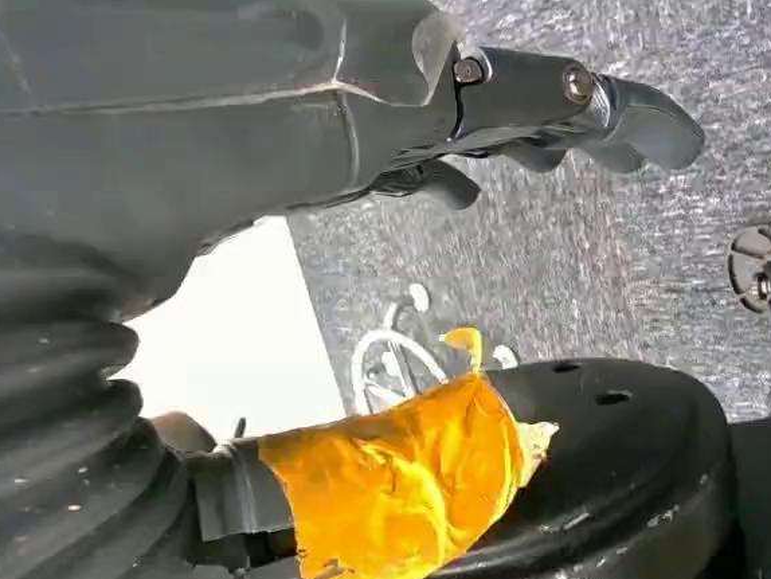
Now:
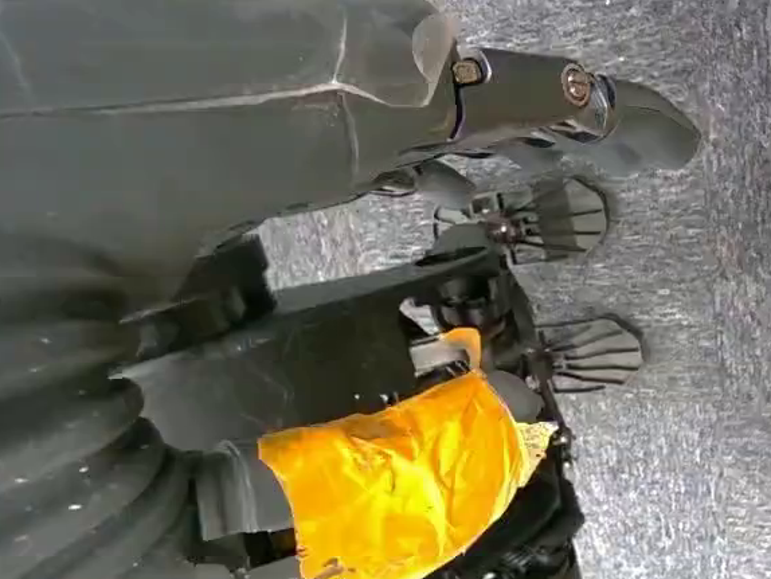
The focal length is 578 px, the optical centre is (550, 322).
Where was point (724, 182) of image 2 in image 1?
out of view
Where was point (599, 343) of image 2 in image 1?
out of view
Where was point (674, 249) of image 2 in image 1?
out of view
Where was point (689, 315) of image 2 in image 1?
out of view
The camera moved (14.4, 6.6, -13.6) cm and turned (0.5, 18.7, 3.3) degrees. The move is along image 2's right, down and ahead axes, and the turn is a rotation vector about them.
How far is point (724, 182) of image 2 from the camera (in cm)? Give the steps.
Match in image 1: out of view, so can't triangulate
Depth by eye ≈ 67.7 cm
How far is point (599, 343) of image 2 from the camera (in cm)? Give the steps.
Match in image 1: out of view, so can't triangulate
Depth by eye ≈ 79.8 cm
